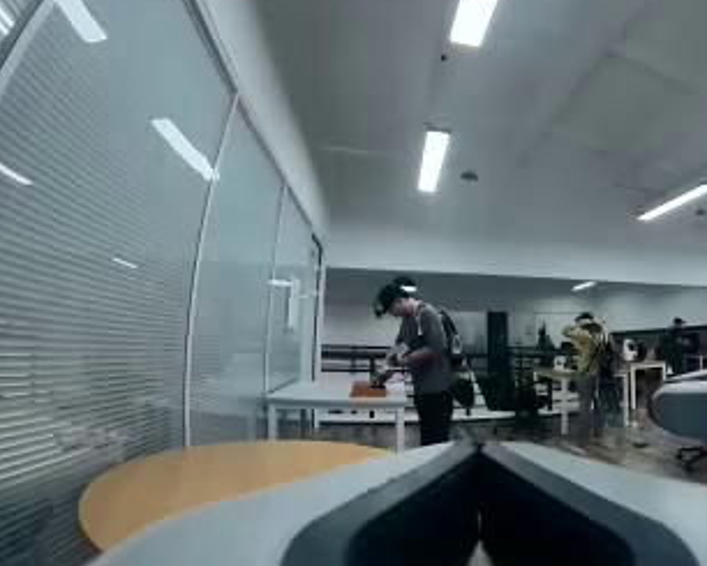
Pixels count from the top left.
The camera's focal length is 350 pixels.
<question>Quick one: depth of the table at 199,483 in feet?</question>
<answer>It's roughly 3.2 ft from the lens.</answer>
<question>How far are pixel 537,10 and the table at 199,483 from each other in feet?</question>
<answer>It's about 11.7 ft.</answer>
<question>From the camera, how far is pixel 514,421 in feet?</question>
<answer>About 13.9 ft.</answer>
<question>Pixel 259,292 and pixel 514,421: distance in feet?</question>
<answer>Close to 12.3 ft.</answer>
